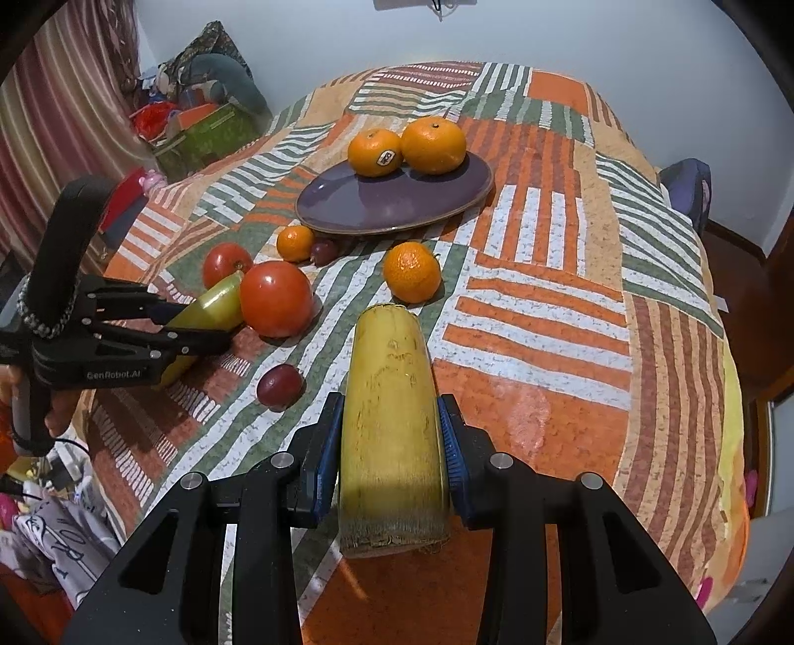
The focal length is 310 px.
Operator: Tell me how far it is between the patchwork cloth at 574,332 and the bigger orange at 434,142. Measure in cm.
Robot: 20.9 centimeters.
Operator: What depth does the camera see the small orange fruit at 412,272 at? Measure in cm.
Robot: 17.5 centimeters.
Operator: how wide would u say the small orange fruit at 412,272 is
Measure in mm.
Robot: 33 millimeters.
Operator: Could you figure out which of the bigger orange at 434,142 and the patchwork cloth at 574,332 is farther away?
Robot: The bigger orange.
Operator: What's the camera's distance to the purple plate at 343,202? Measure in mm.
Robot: 280 millimeters.
